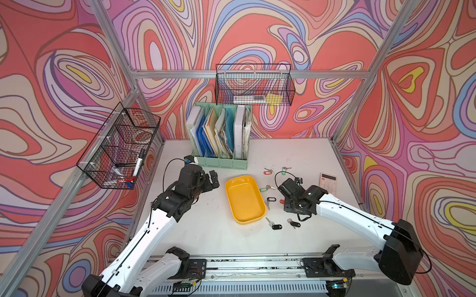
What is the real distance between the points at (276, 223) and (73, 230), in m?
0.78
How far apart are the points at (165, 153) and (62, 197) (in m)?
0.65
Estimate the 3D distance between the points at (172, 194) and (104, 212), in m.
0.46
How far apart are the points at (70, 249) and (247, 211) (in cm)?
67.8
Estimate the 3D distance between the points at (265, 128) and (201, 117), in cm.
43.1
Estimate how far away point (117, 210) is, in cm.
84.3
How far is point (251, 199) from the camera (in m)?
0.95
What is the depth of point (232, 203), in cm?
94.0
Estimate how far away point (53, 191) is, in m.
0.56
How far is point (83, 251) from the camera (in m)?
0.64
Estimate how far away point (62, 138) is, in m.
0.57
